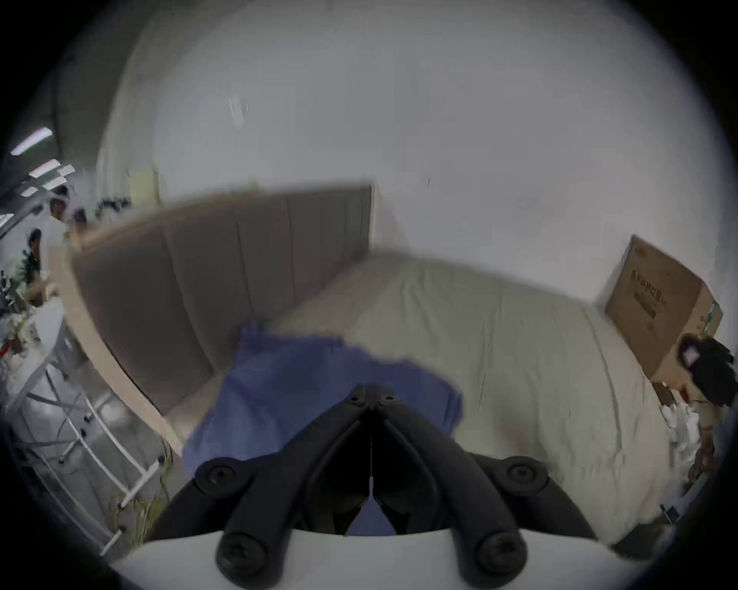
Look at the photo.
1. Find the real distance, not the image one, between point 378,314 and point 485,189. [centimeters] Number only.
80.1
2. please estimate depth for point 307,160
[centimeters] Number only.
110.8
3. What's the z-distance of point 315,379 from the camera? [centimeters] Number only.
41.1
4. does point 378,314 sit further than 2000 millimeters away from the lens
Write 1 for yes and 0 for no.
0
